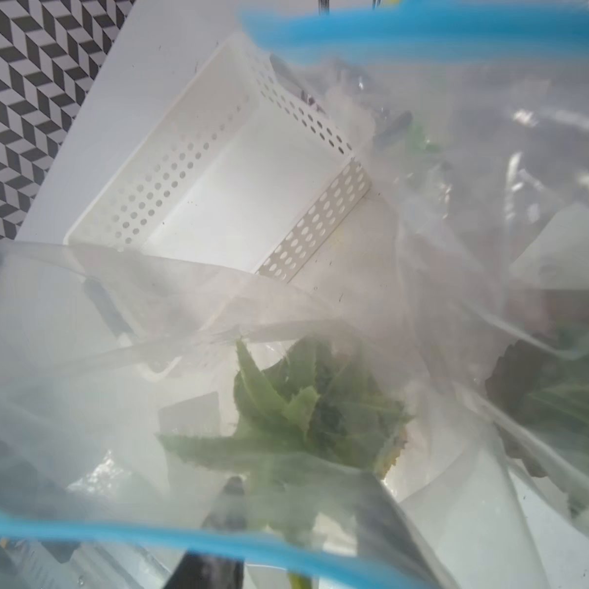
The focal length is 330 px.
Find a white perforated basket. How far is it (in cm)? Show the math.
Position in the image: (243, 180)
Edges: (150, 134), (305, 261)
Size in pixels = √((305 - 150)² + (261 - 134)²) = 200 px
Real size ≈ 21.7 cm
Depth = focal length × real size / size in pixels = 330 × 21.7 / 200 = 35.8 cm
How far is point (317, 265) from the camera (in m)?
0.34
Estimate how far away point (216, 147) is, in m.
0.41
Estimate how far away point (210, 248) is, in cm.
38.6
